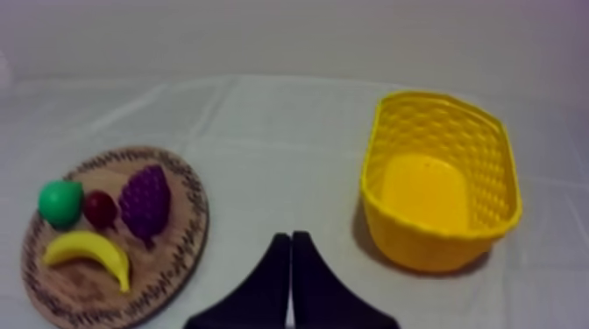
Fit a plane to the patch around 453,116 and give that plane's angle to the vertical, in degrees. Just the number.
6
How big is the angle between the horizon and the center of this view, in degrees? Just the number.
47
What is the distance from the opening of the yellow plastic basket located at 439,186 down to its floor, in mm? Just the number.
105
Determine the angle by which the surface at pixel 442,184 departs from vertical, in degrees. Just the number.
90
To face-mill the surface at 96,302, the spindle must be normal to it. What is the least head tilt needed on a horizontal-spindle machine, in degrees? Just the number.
79
